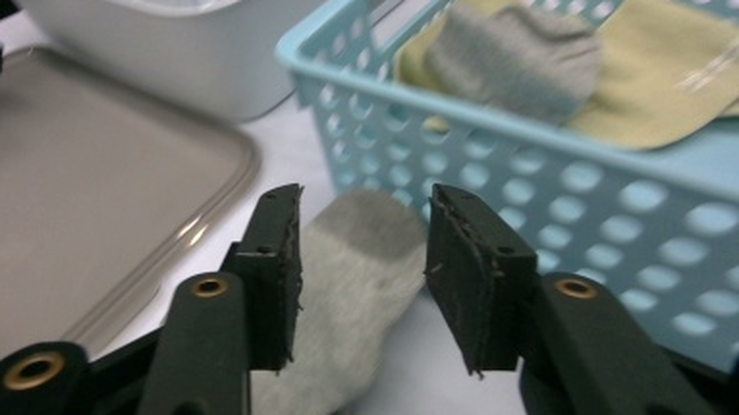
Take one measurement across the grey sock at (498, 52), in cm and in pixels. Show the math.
Physical size ≈ 7.7 cm
Endpoints: (438, 36), (596, 79)
Size in pixels = √((596 − 438)² + (79 − 36)²) = 164 px
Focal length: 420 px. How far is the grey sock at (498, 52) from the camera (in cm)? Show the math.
Distance from the camera = focal length × physical size / size in pixels = 420 × 7.7 / 164 = 19.7 cm
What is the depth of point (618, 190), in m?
0.112
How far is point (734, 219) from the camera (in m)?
0.099
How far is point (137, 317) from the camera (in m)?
0.186
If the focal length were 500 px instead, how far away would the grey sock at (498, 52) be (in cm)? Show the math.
Distance from the camera = focal length × physical size / size in pixels = 500 × 7.7 / 164 = 23.5 cm
